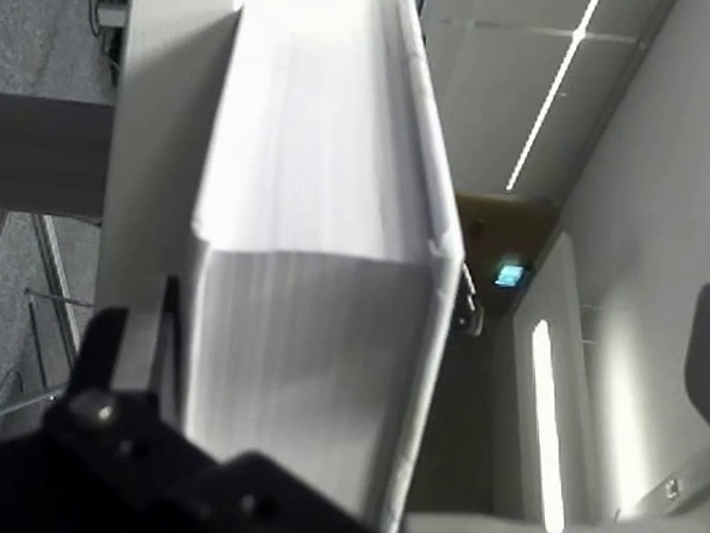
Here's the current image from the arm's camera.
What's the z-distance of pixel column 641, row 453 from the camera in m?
4.48 meters
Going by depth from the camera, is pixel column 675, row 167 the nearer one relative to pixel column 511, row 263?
Yes
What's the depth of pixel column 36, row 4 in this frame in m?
2.37 meters
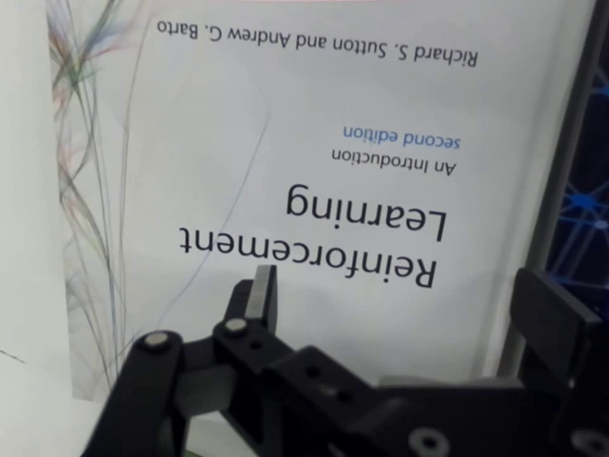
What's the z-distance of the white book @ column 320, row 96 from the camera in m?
0.15 meters
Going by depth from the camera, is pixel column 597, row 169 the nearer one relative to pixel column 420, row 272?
Yes
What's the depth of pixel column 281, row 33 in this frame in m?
0.15 meters
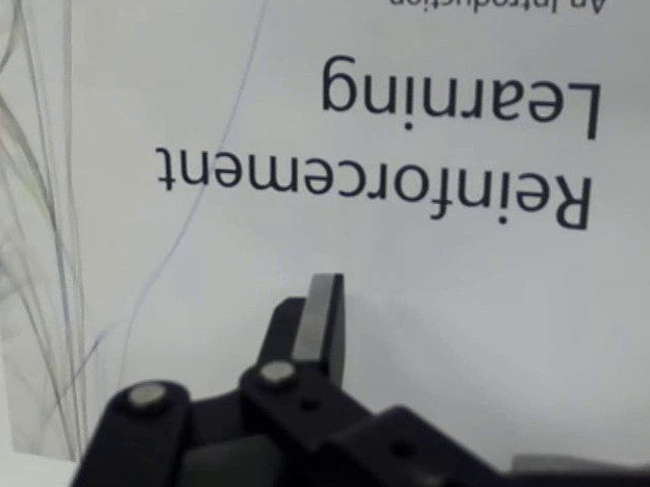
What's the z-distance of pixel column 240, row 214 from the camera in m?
0.21 meters
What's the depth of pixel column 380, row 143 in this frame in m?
0.19 meters
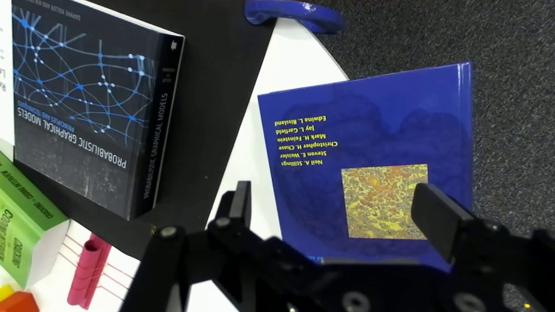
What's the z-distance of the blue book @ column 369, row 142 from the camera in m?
0.27 meters
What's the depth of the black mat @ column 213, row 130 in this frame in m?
0.36 meters
